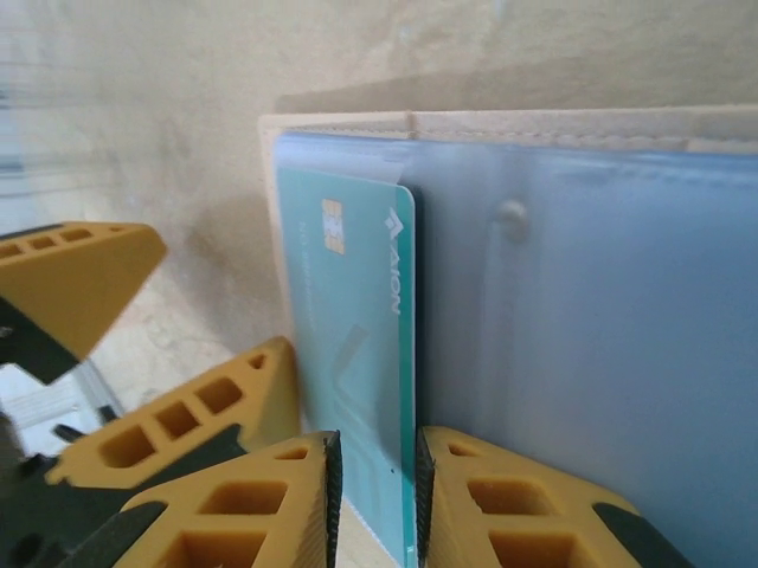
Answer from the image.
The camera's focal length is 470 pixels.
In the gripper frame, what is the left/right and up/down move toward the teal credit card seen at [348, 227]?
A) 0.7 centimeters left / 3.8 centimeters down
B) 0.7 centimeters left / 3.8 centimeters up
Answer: B
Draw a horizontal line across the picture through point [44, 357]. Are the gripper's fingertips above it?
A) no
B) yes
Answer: A
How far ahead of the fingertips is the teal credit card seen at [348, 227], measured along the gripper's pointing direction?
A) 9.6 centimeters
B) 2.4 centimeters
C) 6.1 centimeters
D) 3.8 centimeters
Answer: B
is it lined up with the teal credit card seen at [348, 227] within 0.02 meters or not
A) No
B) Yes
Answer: A
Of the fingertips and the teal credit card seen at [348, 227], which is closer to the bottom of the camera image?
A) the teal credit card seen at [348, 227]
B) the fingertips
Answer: B
